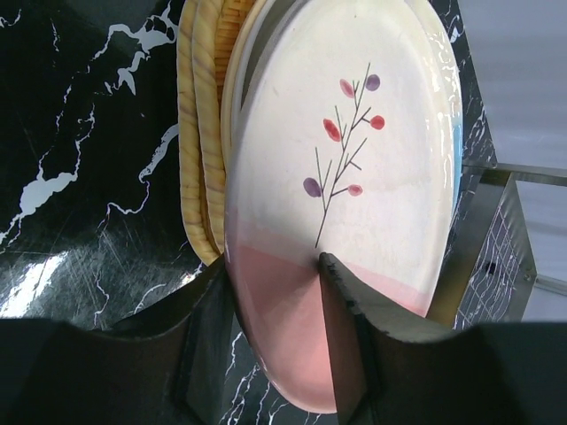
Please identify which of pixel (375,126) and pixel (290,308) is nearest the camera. pixel (290,308)
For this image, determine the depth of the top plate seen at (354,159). 17.1 centimeters
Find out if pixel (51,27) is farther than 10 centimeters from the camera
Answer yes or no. yes
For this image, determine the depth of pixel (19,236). 16.2 centimeters
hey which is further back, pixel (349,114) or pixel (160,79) pixel (160,79)
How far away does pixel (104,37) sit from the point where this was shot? 16.8 centimeters
